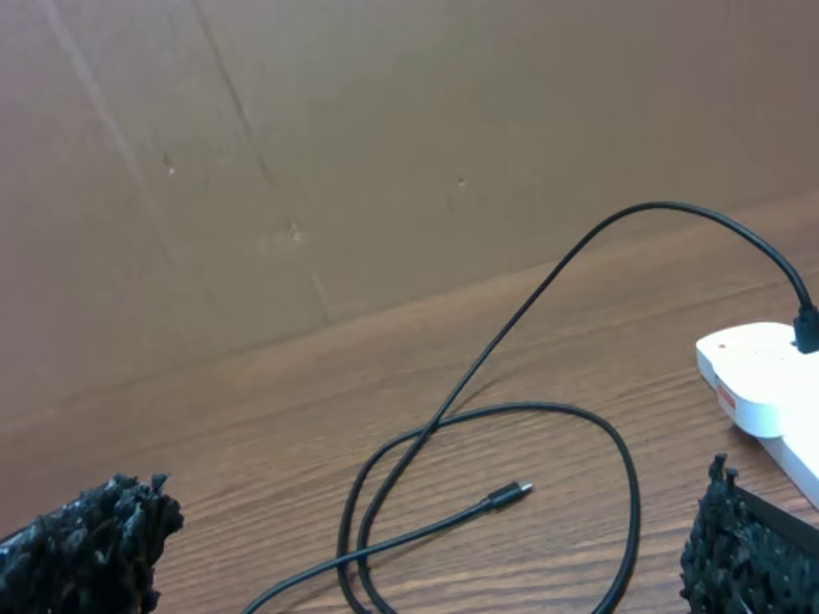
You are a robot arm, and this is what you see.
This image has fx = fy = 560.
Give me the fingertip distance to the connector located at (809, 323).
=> around 26.3 cm
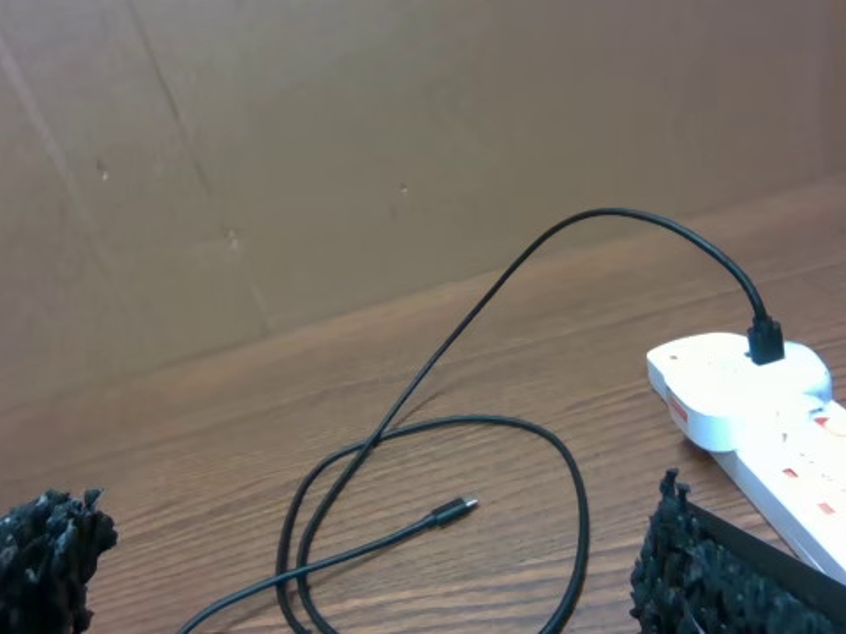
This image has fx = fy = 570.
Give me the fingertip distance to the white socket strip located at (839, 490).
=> around 25.8 cm
